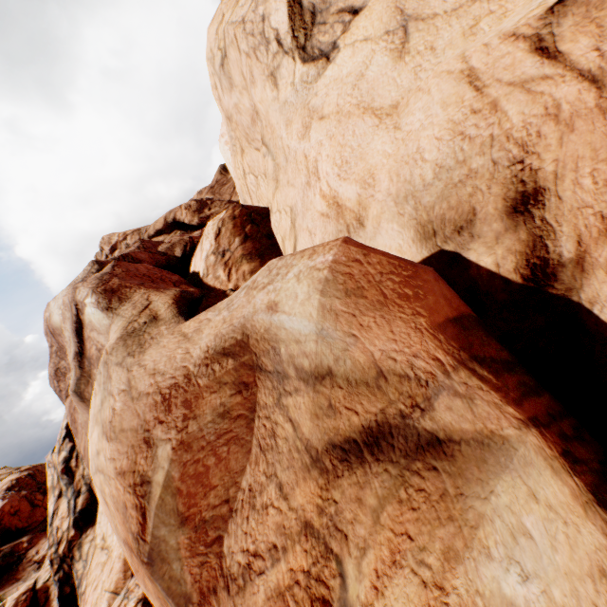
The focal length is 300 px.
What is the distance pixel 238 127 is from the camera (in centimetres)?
1018

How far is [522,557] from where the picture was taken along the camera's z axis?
2.64 metres

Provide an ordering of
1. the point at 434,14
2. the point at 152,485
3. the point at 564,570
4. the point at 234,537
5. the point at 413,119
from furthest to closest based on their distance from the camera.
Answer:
1. the point at 434,14
2. the point at 413,119
3. the point at 152,485
4. the point at 234,537
5. the point at 564,570

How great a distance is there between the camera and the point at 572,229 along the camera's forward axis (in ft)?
10.6

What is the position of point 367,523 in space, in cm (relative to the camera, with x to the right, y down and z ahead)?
(70, 239, 330)

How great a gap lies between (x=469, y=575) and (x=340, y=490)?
1.36 m

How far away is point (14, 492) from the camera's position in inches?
1797

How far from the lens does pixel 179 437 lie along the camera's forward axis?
436 cm

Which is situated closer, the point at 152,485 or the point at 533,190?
the point at 533,190

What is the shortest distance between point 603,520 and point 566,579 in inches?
22.1

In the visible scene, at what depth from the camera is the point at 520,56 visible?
145 inches

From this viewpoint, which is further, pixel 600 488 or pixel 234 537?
pixel 234 537

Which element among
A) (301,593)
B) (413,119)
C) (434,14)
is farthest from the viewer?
(434,14)

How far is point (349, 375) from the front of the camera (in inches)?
139

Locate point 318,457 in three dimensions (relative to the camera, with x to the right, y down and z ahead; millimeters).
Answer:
(178, 1864, 3670)

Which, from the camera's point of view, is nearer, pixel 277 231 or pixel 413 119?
pixel 413 119

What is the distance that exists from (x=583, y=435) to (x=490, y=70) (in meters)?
4.38

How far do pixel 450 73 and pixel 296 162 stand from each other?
335 cm

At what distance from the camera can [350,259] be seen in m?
3.64

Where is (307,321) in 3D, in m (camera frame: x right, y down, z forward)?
(0.05, 0.21, 3.62)

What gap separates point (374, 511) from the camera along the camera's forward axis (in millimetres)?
3297

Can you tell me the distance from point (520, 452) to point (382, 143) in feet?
15.8

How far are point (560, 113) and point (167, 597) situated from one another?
25.2 ft
